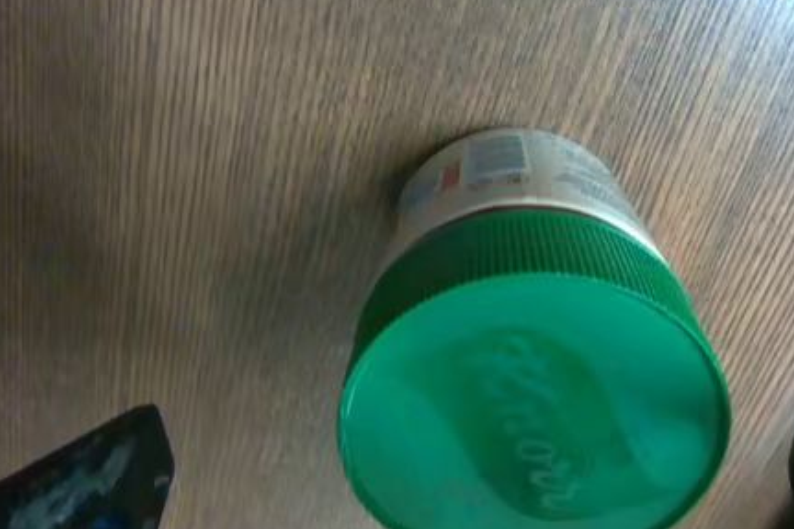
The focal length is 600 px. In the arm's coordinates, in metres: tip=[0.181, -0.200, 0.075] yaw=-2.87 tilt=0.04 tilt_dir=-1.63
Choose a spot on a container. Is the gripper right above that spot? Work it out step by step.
Container: at (535, 414)
Going straight down, the gripper lands at: (485, 422)
Gap right in the picture ≈ 0.009 m
Gap up in the picture ≈ 0.002 m
Picture right, in the arm's axes = (cos(yaw), sin(yaw)) = (cos(-2.87), sin(-2.87)) = (-0.963, -0.268)
Picture up, in the arm's axes = (-sin(yaw), cos(yaw)) = (0.268, -0.963)
Move = gap right · picture right + gap up · picture up = 0.009 · (-0.963, -0.268) + 0.002 · (0.268, -0.963) = (-0.008, -0.004) m
Target = tip + move = (0.181, -0.200) + (-0.008, -0.004) = (0.173, -0.204) m
Length of the move = √((-0.008)² + (-0.004)²) = 0.009 m
Lined up (within 0.02 m)? 0.009 < 0.02, so yes
